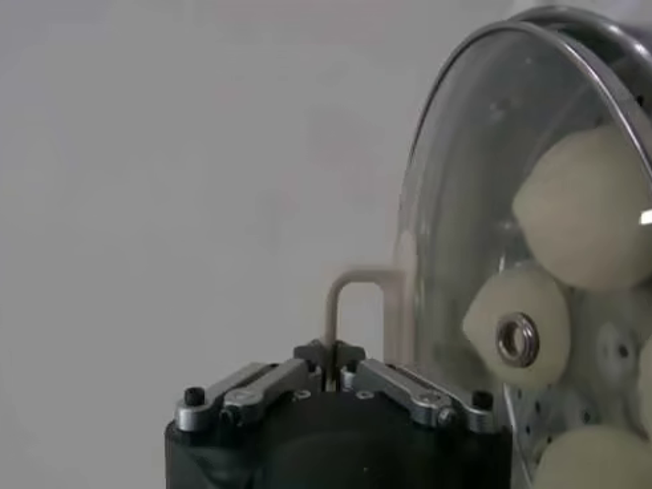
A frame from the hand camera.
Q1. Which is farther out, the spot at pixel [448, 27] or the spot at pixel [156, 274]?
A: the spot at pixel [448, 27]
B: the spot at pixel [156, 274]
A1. A

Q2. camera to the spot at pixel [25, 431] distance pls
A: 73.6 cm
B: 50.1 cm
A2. B

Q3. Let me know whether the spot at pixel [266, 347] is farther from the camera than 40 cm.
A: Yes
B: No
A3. A

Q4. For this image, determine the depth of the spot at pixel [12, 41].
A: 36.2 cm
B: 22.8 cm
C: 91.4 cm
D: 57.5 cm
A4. D

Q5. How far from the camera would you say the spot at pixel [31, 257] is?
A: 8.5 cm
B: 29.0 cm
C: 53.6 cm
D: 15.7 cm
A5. C

